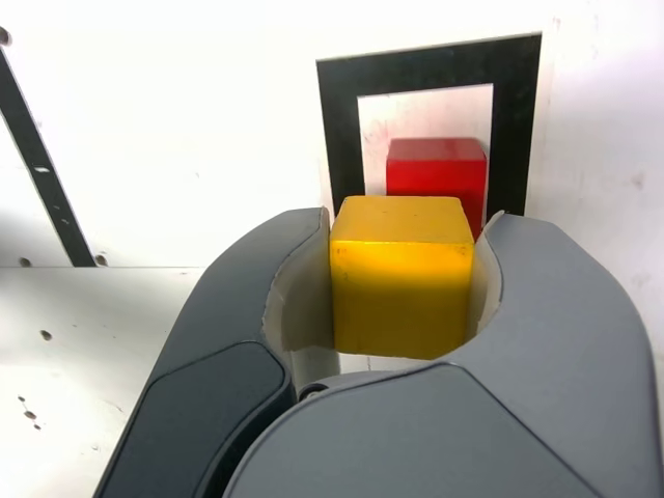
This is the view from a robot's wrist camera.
Question: the camera and the red cube located at <437, 175> less than 7 cm apart?
Answer: no

Question: Which is closer to the camera if you compare the yellow cube located at <402, 275> and point <128, 370>?
Answer: the yellow cube located at <402, 275>

Question: I'd like to know the distance between point <590, 46> and point <128, 370>.
Answer: ~35.7 cm

Question: Is point <590, 46> in front of point <194, 204>, as seen from the camera?
Answer: yes

Question: Is the separation between point <249, 166> and the camera under 9 cm?
Answer: no

